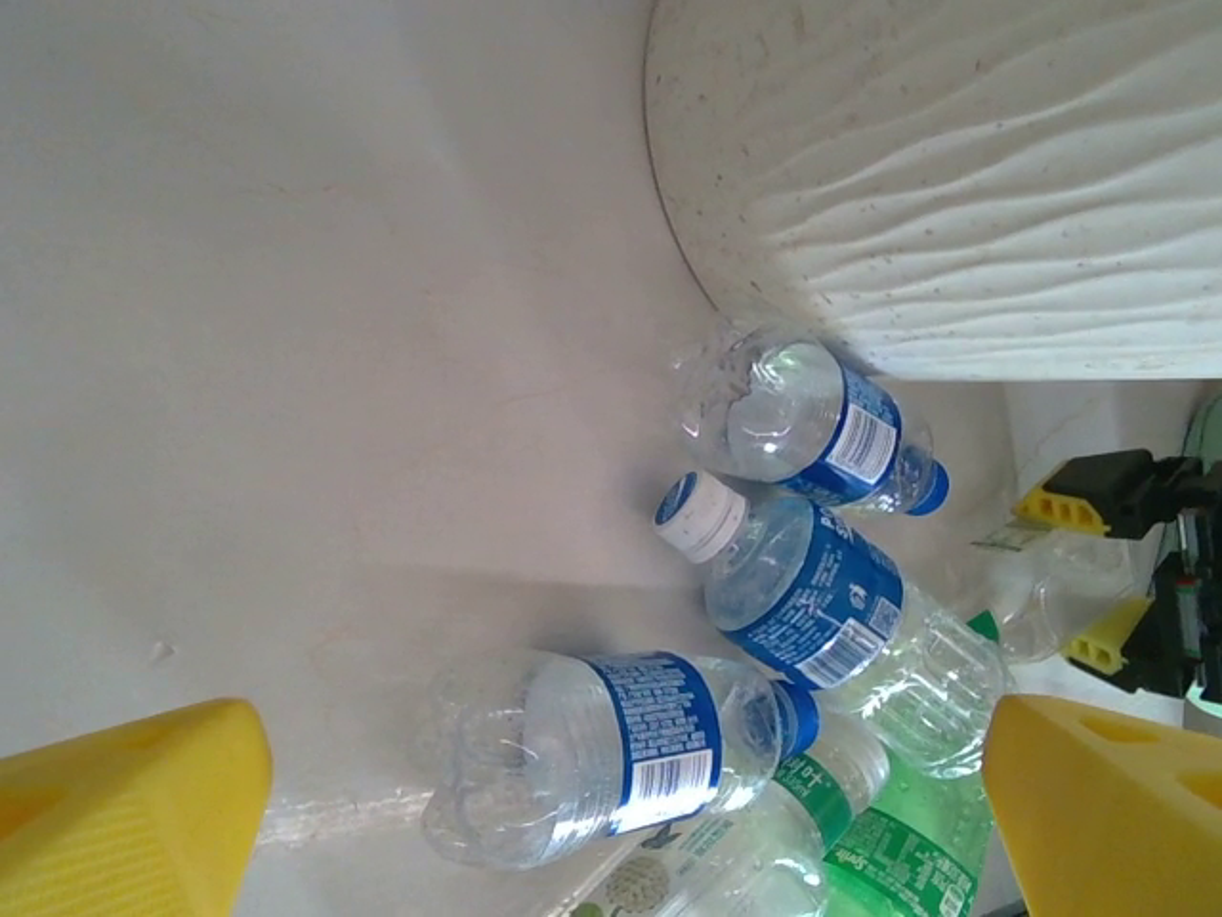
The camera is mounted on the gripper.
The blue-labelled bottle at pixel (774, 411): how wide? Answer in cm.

5.2 cm

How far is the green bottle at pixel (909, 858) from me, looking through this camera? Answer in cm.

31.1 cm

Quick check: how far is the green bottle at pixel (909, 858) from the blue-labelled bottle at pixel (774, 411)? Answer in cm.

20.3 cm

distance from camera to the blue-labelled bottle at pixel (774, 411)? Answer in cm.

25.8 cm

